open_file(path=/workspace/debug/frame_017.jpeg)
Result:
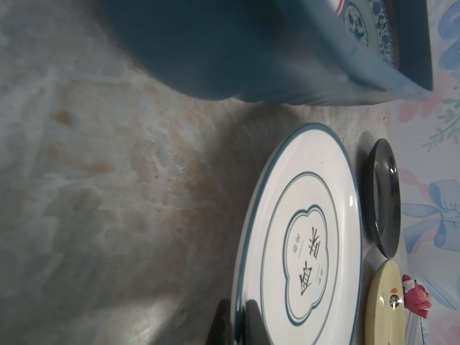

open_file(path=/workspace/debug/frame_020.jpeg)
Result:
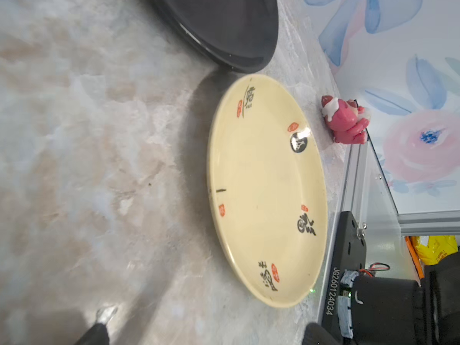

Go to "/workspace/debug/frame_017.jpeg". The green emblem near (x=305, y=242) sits 153 millimetres from the camera.
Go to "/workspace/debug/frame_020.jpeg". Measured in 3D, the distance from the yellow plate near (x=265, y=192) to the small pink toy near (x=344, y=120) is 162 millimetres.
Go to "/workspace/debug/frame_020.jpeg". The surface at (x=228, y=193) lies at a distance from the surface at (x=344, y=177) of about 244 millimetres.
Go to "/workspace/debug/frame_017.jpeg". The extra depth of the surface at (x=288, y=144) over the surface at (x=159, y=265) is 31 millimetres.
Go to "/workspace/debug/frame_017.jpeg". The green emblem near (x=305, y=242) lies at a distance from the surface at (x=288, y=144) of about 73 millimetres.
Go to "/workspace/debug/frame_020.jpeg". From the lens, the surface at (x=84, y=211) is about 100 millimetres away.
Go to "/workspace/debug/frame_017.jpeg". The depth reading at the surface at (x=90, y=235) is 76 millimetres.
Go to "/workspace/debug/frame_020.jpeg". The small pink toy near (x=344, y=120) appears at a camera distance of 308 millimetres.
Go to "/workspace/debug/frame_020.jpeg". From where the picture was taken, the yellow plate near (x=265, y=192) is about 205 millimetres away.
